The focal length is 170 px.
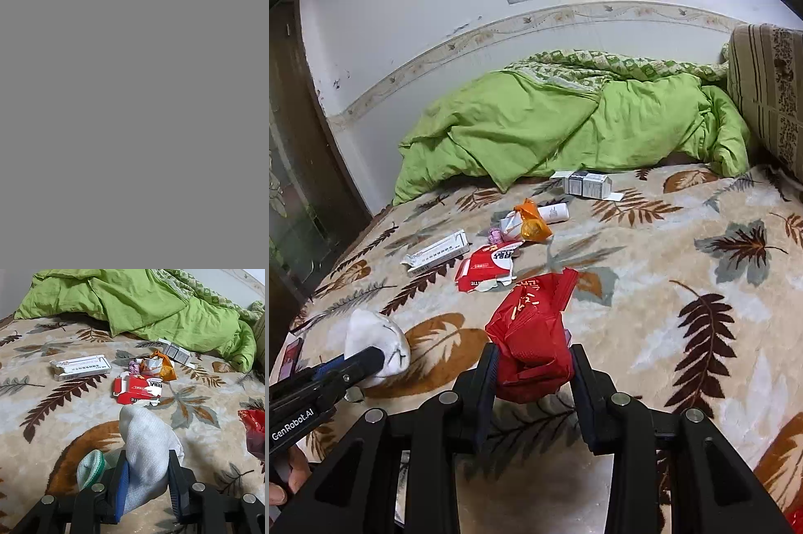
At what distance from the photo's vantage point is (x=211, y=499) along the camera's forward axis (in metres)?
0.060

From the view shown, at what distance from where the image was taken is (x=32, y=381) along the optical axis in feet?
0.882

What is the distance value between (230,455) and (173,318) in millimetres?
559

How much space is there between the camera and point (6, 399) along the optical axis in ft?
0.721

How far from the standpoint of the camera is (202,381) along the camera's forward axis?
0.414 meters

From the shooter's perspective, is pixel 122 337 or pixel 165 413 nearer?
pixel 165 413

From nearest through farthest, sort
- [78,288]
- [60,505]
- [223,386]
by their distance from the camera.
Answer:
[60,505] → [223,386] → [78,288]

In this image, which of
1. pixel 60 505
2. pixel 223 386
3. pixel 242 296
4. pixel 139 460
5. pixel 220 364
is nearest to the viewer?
pixel 60 505

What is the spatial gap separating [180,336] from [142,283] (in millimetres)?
259

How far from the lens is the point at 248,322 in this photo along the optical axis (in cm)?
67.9

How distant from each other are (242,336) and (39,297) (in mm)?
919

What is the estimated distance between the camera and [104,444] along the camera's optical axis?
8.14 inches

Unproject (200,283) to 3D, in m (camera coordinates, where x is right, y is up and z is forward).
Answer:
(0.323, 0.613, 0.650)

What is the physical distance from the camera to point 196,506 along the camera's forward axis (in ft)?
0.205

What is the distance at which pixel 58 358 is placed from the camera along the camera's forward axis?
1.129ft

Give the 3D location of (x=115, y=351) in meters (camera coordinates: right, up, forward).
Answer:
(-0.047, 0.132, 0.430)

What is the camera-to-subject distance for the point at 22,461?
0.506ft

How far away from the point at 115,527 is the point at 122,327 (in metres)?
0.542

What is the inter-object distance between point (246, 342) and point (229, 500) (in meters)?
0.795

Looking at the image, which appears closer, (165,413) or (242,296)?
(165,413)

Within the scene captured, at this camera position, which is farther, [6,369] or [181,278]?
[181,278]

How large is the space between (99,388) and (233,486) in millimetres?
272

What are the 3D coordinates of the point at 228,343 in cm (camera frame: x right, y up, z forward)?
(44.7, 28.5, 67.5)
